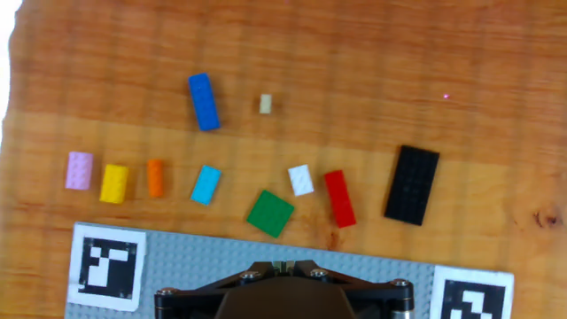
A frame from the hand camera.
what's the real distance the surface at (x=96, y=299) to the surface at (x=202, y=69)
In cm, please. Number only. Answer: 22.5
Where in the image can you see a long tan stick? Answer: not in this picture
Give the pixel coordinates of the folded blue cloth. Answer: not in frame
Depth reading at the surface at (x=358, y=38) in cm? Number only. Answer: 34.8
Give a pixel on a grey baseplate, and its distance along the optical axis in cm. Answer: (x=196, y=257), 35.2 cm
